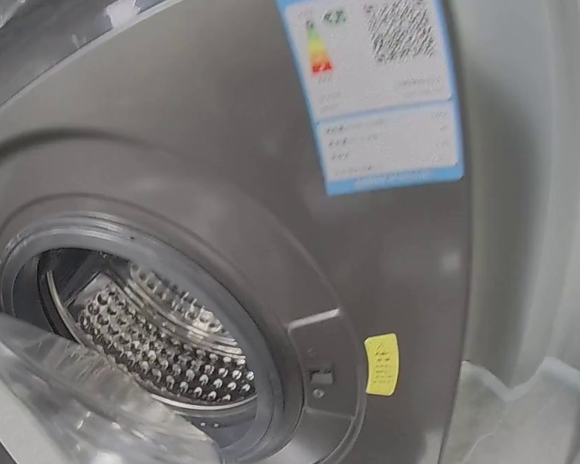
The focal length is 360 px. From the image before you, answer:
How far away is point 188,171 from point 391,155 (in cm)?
10.8

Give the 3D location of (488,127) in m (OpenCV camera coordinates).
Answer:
(0.328, -0.184, 0.596)

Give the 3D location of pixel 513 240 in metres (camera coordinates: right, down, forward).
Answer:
(0.400, -0.005, 0.628)

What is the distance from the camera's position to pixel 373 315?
0.22 meters

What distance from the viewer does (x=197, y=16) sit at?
16.6 cm

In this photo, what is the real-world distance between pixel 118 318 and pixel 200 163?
0.48m

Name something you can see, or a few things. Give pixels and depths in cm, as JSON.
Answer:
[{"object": "steel drum", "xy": [149, 329], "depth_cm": 57.5}]

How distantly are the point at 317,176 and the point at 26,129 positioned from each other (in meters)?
0.19

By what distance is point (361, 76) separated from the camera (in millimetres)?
169

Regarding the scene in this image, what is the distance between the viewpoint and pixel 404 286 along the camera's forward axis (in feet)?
0.69

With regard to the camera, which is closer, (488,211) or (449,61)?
(449,61)

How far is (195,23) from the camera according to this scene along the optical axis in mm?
167

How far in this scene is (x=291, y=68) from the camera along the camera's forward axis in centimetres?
17.2

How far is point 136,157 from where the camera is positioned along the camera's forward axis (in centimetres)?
20.6

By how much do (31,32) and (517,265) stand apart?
0.74 metres

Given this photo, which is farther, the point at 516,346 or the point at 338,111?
the point at 516,346

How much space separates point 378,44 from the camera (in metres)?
0.16

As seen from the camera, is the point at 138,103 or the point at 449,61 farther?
the point at 138,103
